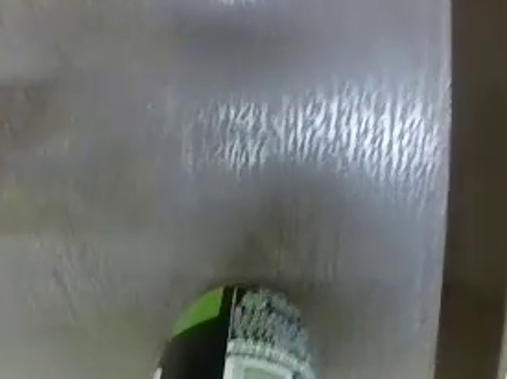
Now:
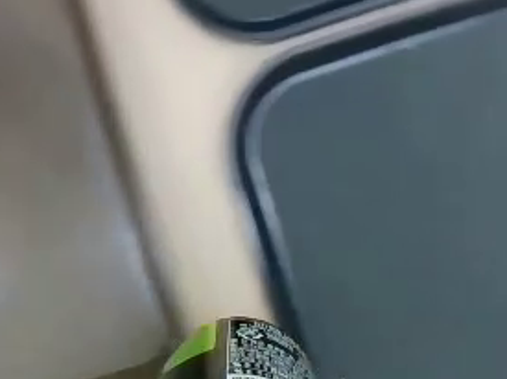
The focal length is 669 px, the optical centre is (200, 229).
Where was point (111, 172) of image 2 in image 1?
[425, 367]
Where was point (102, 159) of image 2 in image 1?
[419, 343]
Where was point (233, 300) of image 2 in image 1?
out of view
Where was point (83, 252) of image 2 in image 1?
out of view
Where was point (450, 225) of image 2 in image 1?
out of view
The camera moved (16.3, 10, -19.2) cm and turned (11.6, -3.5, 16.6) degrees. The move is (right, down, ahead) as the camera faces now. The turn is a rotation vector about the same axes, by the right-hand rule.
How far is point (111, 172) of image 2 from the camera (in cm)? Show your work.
Match in image 1: (425, 367)
Lens distortion: too large to triangulate
Estimated depth ≈ 39.9 cm
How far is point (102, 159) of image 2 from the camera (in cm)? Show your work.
Match in image 1: (419, 343)
Lens distortion: too large to triangulate
Estimated depth ≈ 40.0 cm
